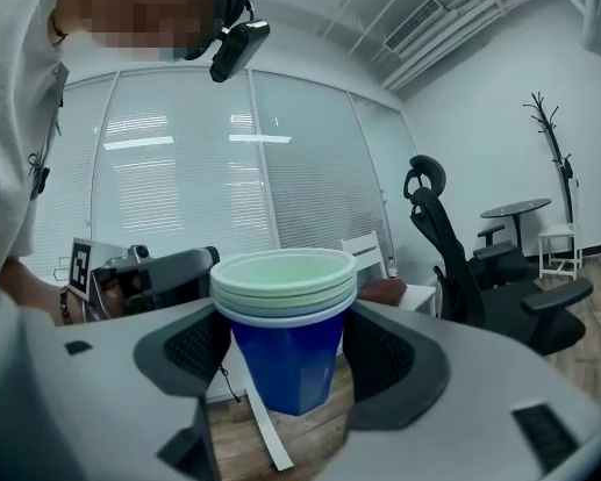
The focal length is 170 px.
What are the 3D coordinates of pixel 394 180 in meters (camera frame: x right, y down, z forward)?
(1.070, -0.639, 1.761)

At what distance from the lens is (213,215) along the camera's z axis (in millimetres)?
935

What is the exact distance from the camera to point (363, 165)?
152.9 centimetres

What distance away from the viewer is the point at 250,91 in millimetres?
1030

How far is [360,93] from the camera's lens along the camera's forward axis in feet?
5.46

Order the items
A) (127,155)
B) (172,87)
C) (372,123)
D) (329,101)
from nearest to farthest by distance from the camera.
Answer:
1. (127,155)
2. (172,87)
3. (329,101)
4. (372,123)

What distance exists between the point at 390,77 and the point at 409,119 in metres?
0.75

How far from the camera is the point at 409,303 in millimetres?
972

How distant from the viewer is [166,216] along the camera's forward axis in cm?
80.9

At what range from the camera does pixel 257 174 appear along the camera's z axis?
3.487 ft

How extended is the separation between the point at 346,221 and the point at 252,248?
0.78 metres

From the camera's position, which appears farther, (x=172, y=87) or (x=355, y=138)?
(x=355, y=138)

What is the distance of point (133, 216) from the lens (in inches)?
28.13

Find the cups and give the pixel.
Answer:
[285, 323]

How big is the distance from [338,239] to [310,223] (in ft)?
0.89

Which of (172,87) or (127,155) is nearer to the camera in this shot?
(127,155)

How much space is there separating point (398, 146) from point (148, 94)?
2675mm

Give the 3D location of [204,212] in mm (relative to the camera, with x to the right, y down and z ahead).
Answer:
(-561, -154, 909)
